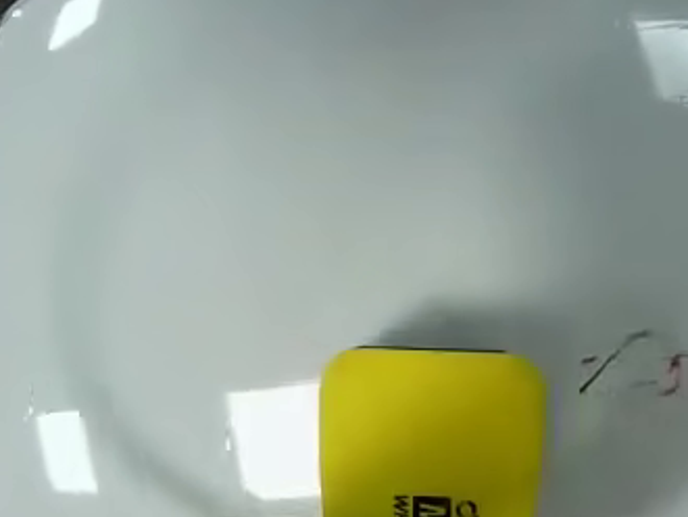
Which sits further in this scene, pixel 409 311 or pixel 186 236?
pixel 186 236

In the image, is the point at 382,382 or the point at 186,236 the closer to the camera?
the point at 382,382

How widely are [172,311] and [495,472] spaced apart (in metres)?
0.117

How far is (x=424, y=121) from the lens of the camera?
0.132 m

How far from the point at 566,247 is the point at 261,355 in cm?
9.8

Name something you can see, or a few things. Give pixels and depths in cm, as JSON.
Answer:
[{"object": "faint smudgy scribble", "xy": [649, 367], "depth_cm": 10.5}]

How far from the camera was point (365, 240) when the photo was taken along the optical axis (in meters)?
0.131

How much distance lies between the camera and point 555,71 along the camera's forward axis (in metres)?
0.124

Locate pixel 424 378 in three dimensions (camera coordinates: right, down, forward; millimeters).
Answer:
(16, 24, 84)

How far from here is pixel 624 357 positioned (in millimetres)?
107

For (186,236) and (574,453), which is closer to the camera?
(574,453)

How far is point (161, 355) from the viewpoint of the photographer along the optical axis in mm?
145

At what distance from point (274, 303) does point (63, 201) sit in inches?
4.73

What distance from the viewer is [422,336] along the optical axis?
12.3 centimetres

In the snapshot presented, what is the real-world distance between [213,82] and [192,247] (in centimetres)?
6.4

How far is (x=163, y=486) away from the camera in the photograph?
0.140 metres

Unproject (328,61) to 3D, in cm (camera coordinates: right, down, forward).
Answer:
(-0.8, -6.9, 14.4)

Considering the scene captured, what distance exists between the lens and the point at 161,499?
5.51 inches
